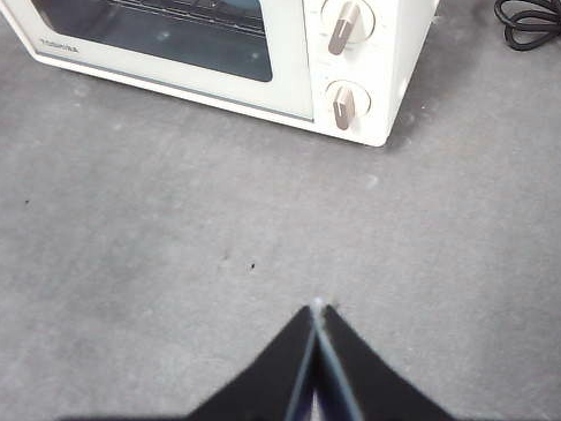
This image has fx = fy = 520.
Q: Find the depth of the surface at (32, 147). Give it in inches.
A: ~20.6 in
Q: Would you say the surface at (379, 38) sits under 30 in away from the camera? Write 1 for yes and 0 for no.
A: 1
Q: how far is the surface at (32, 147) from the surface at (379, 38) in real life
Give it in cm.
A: ~35.6 cm
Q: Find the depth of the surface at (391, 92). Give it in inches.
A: ~15.5 in
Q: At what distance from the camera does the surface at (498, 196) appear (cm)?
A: ~44.0 cm
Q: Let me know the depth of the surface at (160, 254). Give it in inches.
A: ~17.6 in
